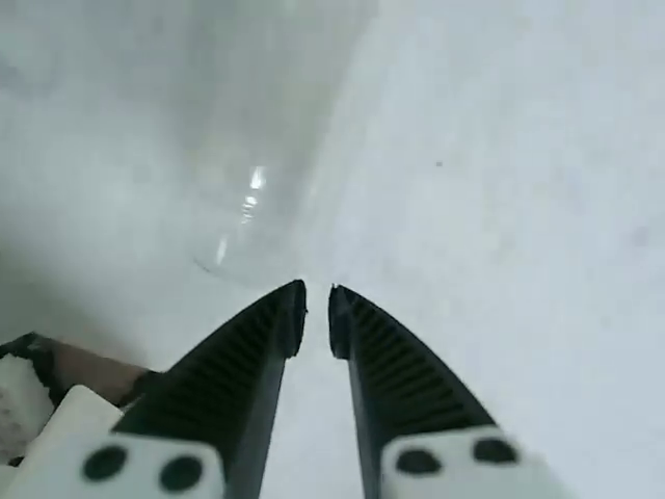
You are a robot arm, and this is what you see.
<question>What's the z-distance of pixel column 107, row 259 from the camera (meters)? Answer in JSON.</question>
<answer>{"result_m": 0.176}</answer>
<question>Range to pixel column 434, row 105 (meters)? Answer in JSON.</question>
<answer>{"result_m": 0.156}</answer>
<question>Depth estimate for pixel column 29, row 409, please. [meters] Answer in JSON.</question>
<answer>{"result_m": 0.186}</answer>
